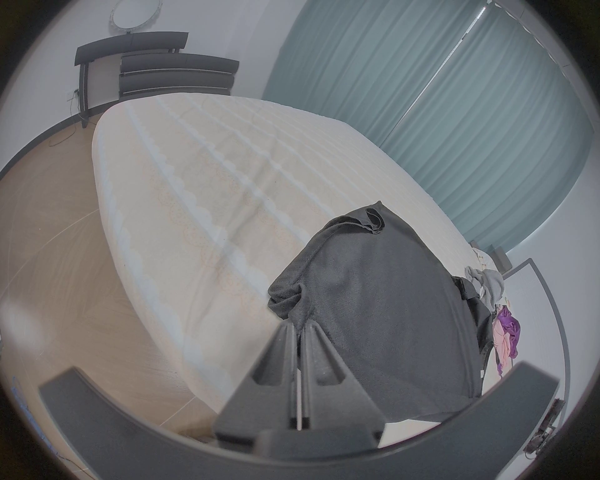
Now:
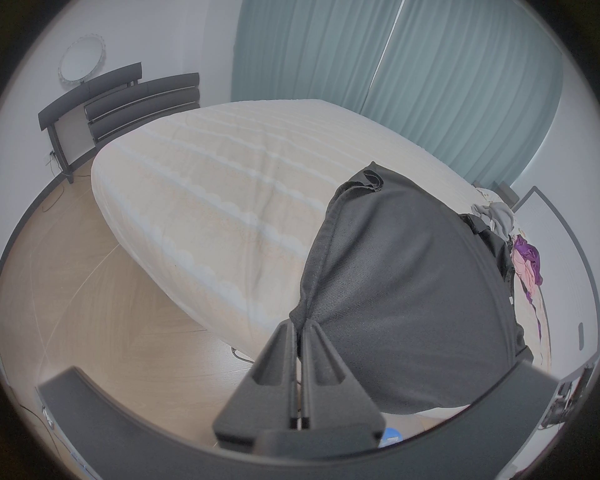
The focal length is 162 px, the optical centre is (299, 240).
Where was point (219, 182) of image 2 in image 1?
[203, 181]
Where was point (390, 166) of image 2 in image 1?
[396, 210]
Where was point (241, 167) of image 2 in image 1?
[235, 170]
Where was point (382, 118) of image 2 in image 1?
[400, 157]
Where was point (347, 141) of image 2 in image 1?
[360, 171]
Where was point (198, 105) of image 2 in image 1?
[228, 93]
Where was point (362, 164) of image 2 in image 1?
[367, 201]
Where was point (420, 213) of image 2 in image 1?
[414, 271]
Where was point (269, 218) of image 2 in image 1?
[241, 242]
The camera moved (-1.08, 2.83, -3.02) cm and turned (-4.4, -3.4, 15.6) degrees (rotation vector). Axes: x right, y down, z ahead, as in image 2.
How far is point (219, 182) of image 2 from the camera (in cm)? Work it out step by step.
Same point in image 1: (203, 181)
Lens distortion: too large to triangulate
Depth ≈ 20.1 cm
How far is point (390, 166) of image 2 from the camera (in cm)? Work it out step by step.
Same point in image 1: (396, 210)
Lens distortion: too large to triangulate
Depth ≈ 38.6 cm
